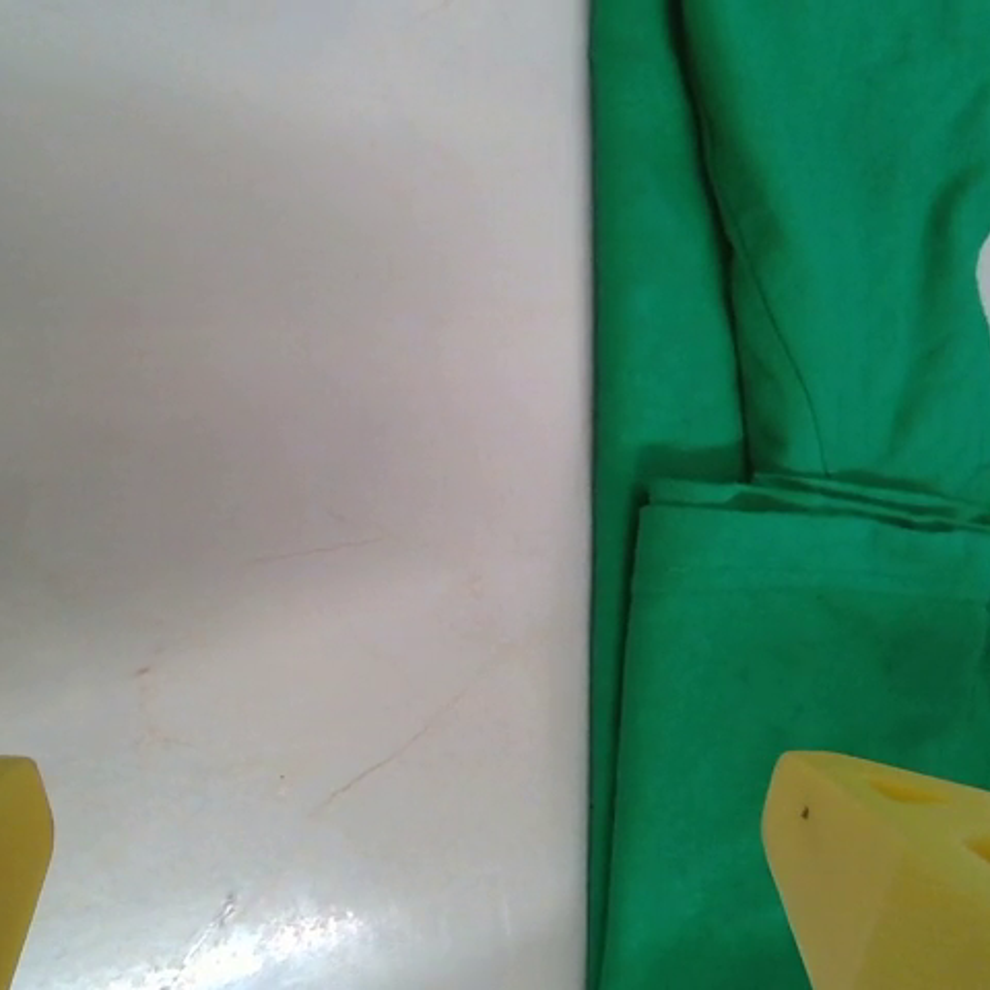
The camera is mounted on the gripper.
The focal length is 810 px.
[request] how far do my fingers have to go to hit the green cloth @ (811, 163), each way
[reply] right: 11.3 centimetres, up: 5.8 centimetres and forward: 17.3 centimetres
